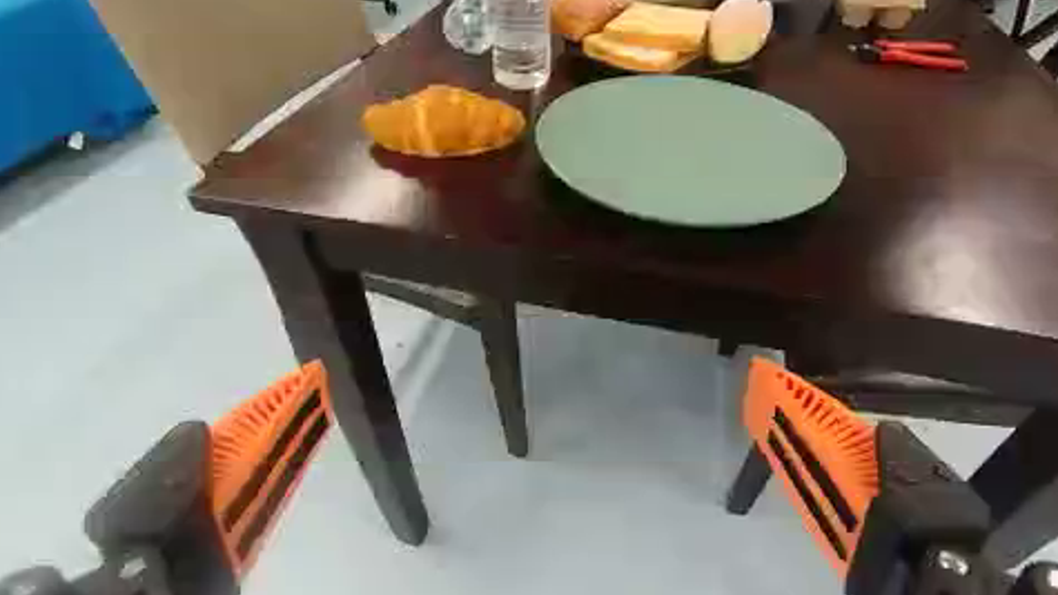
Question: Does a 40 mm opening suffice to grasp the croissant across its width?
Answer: No

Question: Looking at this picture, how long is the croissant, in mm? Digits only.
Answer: 145

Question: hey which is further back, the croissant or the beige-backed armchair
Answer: beige-backed armchair

